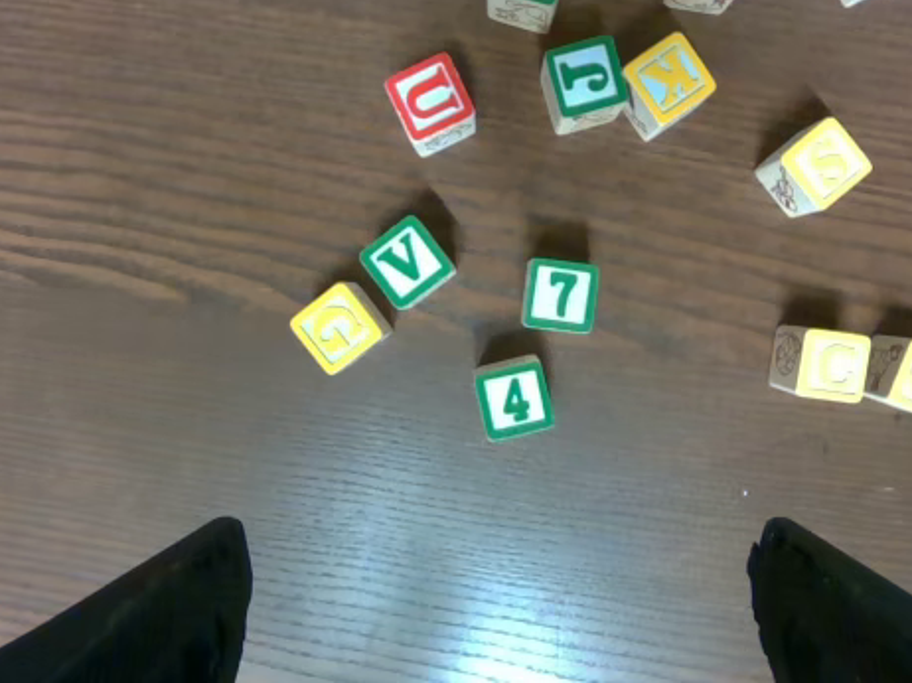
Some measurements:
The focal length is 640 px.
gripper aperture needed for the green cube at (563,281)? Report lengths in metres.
~0.031m
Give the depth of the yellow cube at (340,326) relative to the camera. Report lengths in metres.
~0.277m
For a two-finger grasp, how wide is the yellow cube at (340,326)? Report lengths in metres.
~0.033m
